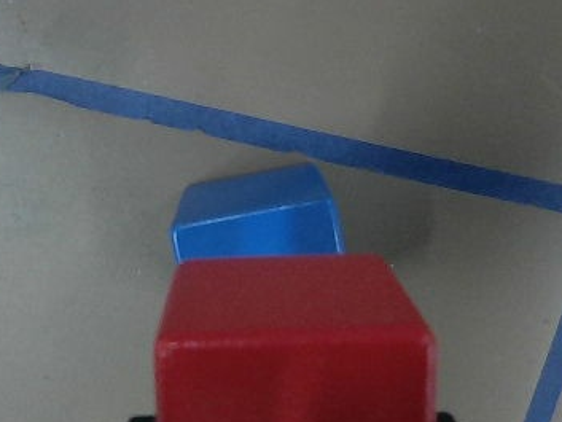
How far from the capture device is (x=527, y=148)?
0.870ft

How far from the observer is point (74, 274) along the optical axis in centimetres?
26.9

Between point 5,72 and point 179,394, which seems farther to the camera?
point 5,72

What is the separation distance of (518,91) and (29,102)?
0.17 meters

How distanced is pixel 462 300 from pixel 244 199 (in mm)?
99

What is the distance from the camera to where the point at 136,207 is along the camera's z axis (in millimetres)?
263

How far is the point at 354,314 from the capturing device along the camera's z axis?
0.14 meters

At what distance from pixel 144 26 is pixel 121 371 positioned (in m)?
0.13

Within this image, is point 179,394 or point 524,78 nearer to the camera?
point 179,394

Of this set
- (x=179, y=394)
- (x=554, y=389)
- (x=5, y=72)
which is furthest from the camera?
(x=554, y=389)

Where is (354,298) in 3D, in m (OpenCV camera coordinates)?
(0.014, 0.017, 0.149)

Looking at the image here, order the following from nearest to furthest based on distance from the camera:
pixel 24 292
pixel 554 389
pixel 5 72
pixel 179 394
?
pixel 179 394 < pixel 5 72 < pixel 24 292 < pixel 554 389

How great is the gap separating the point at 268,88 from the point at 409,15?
53mm

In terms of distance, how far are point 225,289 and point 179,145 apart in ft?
0.37

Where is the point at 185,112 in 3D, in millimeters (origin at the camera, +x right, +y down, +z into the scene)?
(-33, -34, 255)

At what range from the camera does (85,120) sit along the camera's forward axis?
0.25 meters

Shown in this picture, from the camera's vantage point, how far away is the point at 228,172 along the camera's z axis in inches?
10.31

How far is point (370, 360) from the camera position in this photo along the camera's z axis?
5.27 inches

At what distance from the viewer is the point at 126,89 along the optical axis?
252 mm

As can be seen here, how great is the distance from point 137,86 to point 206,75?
0.079 ft

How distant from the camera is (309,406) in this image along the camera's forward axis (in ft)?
0.45

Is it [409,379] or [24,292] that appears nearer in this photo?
[409,379]

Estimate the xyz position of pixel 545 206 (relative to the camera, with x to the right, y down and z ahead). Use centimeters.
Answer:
(9.4, -0.2, 27.1)
